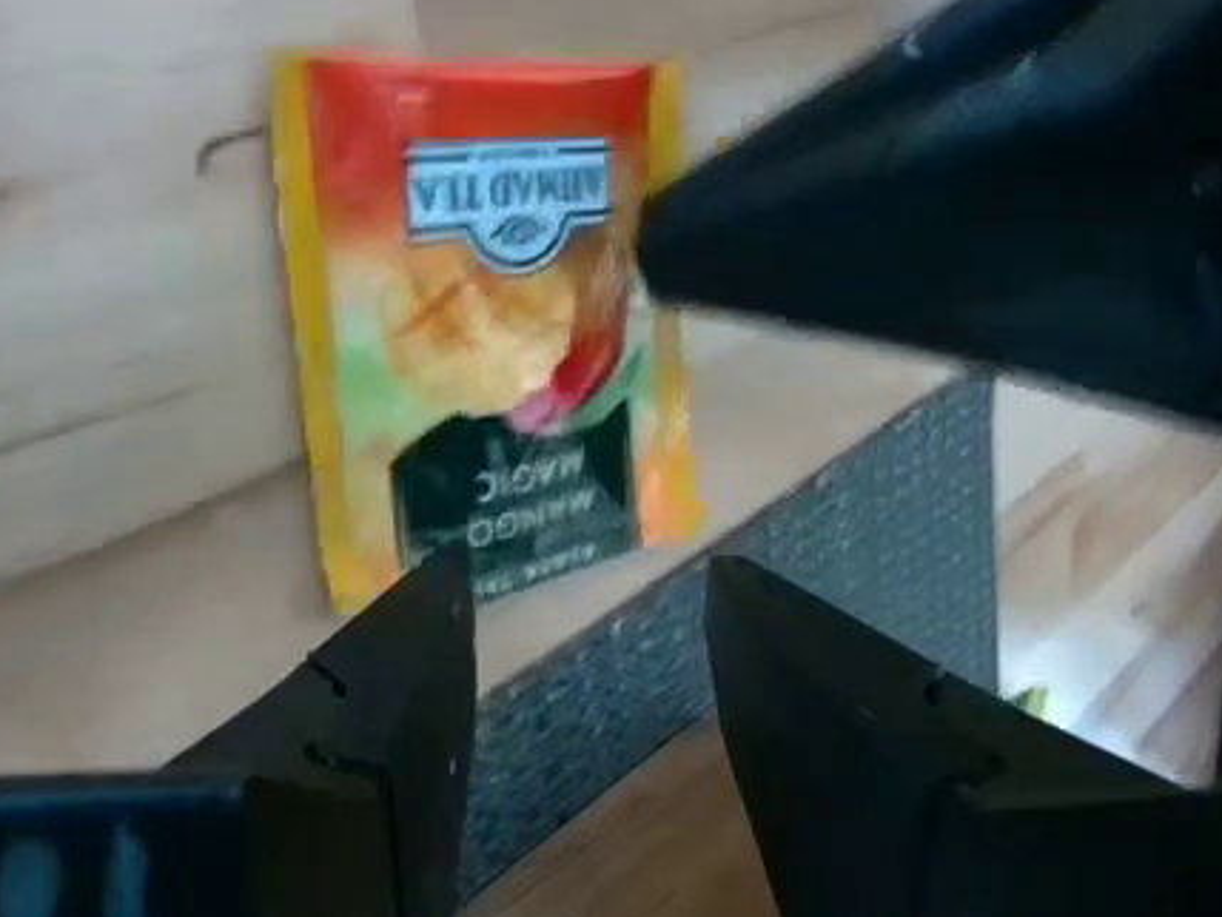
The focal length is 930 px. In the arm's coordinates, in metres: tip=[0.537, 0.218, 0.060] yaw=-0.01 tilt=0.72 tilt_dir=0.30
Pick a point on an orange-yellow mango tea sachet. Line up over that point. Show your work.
Orange-yellow mango tea sachet: pixel (491, 354)
Spot straight below the gripper: (462, 541)
Error right in the picture ≈ 0.004 m
Error up in the picture ≈ 0.026 m
Picture right, in the arm's axes = (cos(yaw), sin(yaw)) = (cos(-0.01), sin(-0.01)) = (1.000, -0.010)
Picture up, in the arm's axes = (-sin(yaw), cos(yaw)) = (0.010, 1.000)
Move = error right · picture right + error up · picture up = 0.004 · (1.000, -0.010) + 0.026 · (0.010, 1.000) = (0.004, 0.026) m
Goal = tip + move = (0.537, 0.218) + (0.004, 0.026) = (0.541, 0.244) m
Length of the move = √(0.004² + 0.026²) = 0.026 m
Already lined up (within 0.02 m)? 0.026 ≥ 0.02, so no
